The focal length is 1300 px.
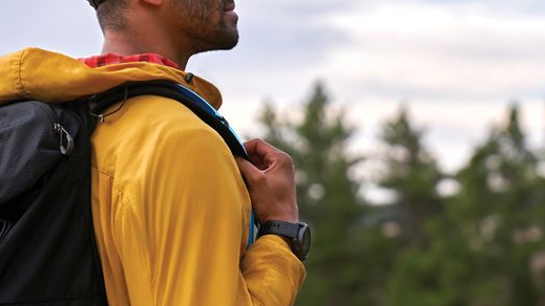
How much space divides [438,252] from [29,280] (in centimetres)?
5262

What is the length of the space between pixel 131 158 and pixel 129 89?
0.22m

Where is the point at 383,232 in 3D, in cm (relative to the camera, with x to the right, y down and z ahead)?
(561, 400, 6535)

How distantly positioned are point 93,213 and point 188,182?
0.26 metres

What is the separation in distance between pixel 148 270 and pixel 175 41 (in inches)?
25.7

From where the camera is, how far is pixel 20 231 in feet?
9.56

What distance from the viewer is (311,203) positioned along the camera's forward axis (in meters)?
65.7

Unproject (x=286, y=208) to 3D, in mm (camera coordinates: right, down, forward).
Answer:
(34, 136, 3214)

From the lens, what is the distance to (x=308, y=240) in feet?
10.6

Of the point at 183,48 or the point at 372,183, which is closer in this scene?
the point at 183,48

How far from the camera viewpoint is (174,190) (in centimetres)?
288

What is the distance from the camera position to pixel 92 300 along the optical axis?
2.95 metres

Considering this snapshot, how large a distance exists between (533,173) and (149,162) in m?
60.2

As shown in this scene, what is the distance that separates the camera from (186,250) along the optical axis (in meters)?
2.88

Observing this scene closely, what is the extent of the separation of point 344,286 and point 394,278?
26.2 ft

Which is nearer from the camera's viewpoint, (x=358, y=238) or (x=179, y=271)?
(x=179, y=271)

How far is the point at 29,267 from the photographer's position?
2906mm

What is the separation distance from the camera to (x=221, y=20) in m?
3.27

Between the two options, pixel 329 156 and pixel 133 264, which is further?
pixel 329 156

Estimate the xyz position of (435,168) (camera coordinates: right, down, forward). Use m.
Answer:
(8.38, 0.78, 66.68)

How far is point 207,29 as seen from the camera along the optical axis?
3270 mm
